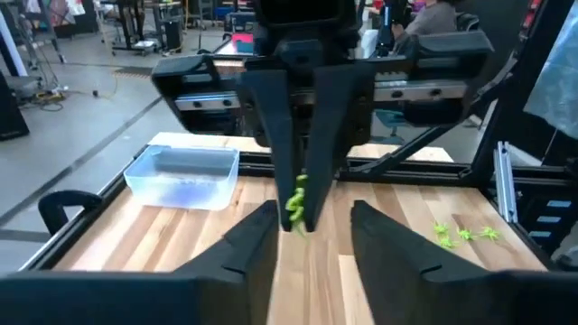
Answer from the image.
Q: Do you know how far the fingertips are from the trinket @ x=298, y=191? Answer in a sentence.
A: From the fingertips, the distance to the trinket @ x=298, y=191 comes to 28 mm.
